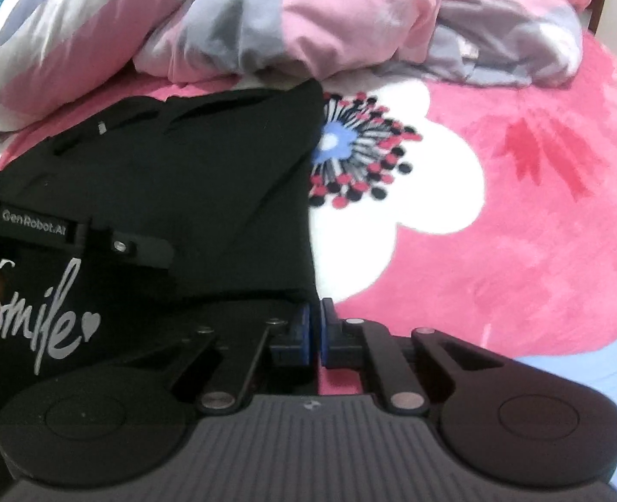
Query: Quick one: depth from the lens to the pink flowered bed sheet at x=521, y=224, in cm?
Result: ~17.8 centimeters.
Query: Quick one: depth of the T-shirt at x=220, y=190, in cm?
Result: ~18.3 centimeters.
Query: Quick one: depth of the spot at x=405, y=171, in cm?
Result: ~20.9 centimeters.
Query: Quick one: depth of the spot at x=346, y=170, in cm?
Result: ~21.4 centimeters.
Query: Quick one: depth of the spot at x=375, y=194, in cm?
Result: ~20.2 centimeters.
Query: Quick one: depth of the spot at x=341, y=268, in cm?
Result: ~18.0 centimeters.
